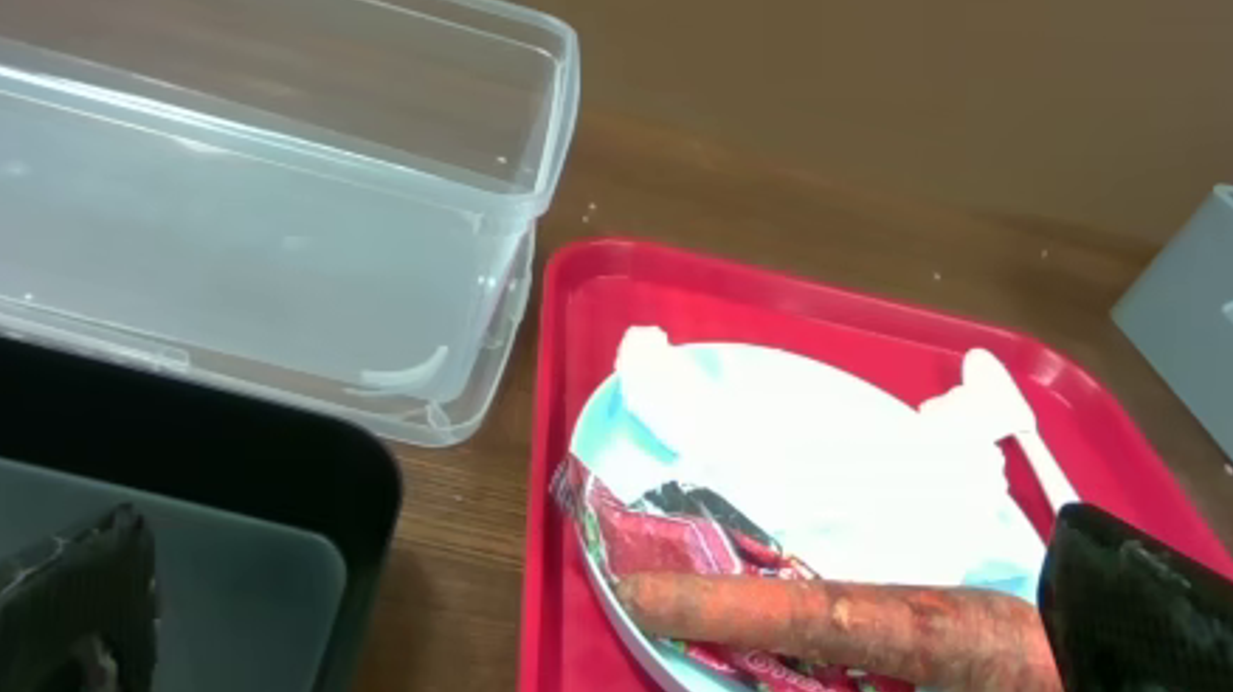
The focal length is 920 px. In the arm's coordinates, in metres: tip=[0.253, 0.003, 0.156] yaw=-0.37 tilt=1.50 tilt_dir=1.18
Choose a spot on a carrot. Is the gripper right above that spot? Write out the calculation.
Carrot: pixel (952, 637)
Going straight down, the gripper lands: below the image
Offset right in the image ≈ 0.149 m
Offset up in the image ≈ 0.110 m
Image right, in the arm's axes = (cos(yaw), sin(yaw)) = (cos(-0.37), sin(-0.37)) = (0.932, -0.362)
Image up, in the arm's axes = (-sin(yaw), cos(yaw)) = (0.362, 0.932)
Move = offset right * image right + offset up * image up = 0.149 * (0.932, -0.362) + 0.110 * (0.362, 0.932) = (0.179, 0.049) m
New position = tip + move = (0.253, 0.003) + (0.179, 0.049) = (0.432, 0.052) m
Length of the move = sqrt(0.179^2 + 0.049^2) = 0.186 m
Lined up (within 0.02 m)? 0.186 >= 0.02, so no
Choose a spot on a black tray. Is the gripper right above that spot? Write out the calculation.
Black tray: pixel (271, 476)
Going straight down, the gripper lands: below the image
Offset right in the image ≈ -0.060 m
Offset up in the image ≈ 0.129 m
Image right, in the arm's axes = (cos(yaw), sin(yaw)) = (cos(-0.37), sin(-0.37)) = (0.932, -0.362)
Image up, in the arm's axes = (-sin(yaw), cos(yaw)) = (0.362, 0.932)
Move = offset right * image right + offset up * image up = -0.060 * (0.932, -0.362) + 0.129 * (0.362, 0.932) = (-0.009, 0.142) m
New position = tip + move = (0.253, 0.003) + (-0.009, 0.142) = (0.244, 0.145) m
Length of the move = sqrt((-0.009)^2 + 0.142^2) = 0.142 m
Lined up (within 0.02 m)? 0.142 >= 0.02, so no
